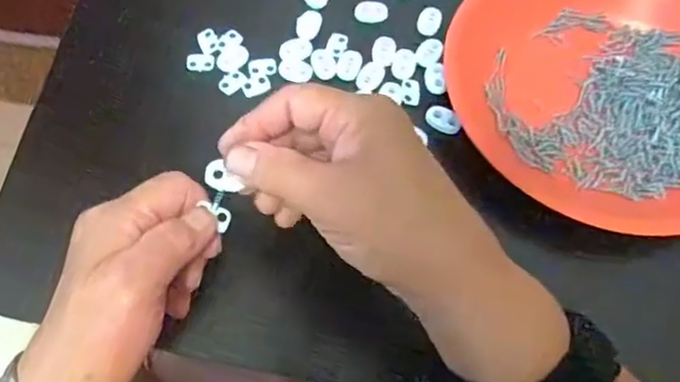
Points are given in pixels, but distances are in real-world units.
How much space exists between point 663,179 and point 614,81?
7.0 cm

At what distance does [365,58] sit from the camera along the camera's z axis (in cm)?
39.8

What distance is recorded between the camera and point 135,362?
24.3 centimetres

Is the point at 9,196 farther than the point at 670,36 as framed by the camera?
No

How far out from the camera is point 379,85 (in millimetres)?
389

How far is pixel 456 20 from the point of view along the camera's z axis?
1.272ft

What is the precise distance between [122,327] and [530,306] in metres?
0.167

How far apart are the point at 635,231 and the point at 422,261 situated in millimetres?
158

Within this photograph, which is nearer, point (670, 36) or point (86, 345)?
point (86, 345)

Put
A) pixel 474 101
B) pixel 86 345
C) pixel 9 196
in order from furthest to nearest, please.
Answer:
pixel 474 101
pixel 9 196
pixel 86 345

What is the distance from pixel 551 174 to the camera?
0.378 metres

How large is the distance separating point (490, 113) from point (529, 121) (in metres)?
0.026

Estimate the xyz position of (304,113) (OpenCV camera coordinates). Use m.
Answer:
(-0.017, -0.036, 0.268)

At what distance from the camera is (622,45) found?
0.420 m

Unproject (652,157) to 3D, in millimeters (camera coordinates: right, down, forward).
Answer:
(186, -22, 388)

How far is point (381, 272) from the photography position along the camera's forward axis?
0.821 ft

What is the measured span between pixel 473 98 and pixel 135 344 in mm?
256

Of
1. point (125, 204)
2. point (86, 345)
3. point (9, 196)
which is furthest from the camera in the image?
point (9, 196)

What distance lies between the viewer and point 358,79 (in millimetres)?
390

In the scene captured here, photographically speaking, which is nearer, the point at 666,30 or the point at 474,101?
the point at 474,101

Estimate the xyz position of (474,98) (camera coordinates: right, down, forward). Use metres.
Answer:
(0.083, -0.060, 0.386)

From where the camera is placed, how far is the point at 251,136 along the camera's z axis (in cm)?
27.2
